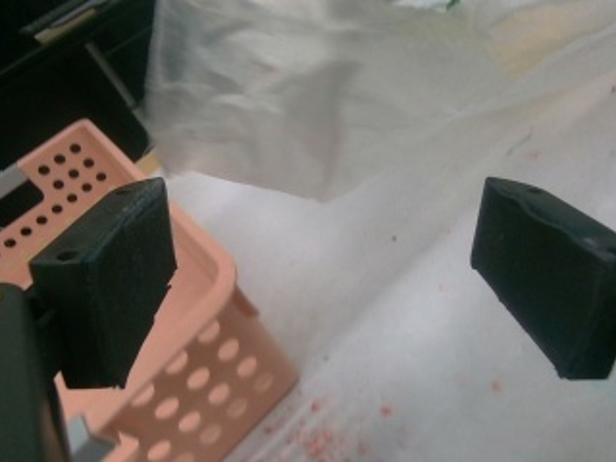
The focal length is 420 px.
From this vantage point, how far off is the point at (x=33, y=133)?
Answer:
about 151.4 cm
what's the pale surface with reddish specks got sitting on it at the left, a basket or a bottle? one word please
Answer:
basket
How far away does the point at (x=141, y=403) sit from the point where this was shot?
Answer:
about 13.5 cm
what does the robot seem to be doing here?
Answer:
it seems to be handling a thin whitish plastic bag or sheet near a basket, though the exact goal isn't clear.
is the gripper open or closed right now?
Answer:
the gripper is open, with a wide gap between its two dark fingers.
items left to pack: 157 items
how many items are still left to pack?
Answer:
there are 157 items left to pack.
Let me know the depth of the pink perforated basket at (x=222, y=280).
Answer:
about 14.2 cm
